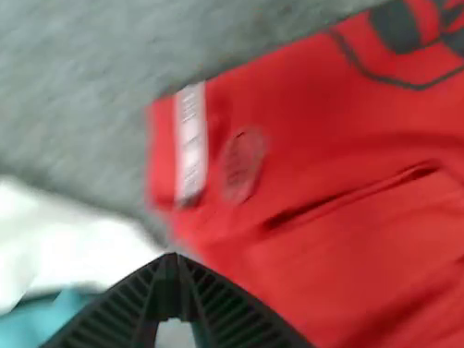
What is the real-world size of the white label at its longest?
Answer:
Around 57 millimeters long.
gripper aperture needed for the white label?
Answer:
I'd estimate 15 millimeters.
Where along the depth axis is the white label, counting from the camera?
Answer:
Somewhere near 194 millimeters.
